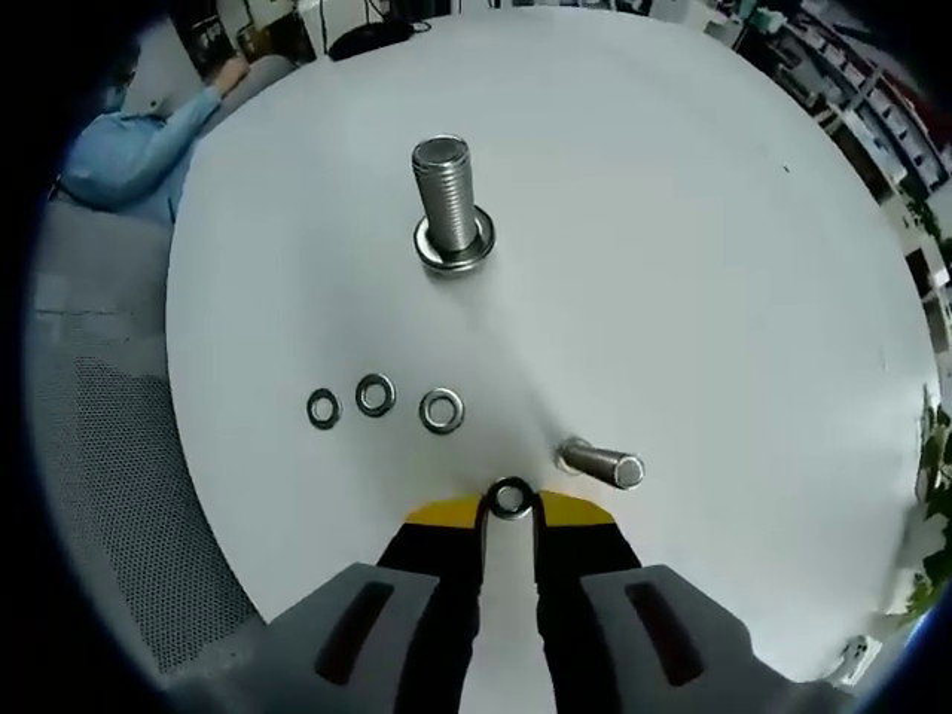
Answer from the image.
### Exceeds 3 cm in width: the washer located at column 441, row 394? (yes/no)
no

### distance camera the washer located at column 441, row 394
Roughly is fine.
That's 13 cm.

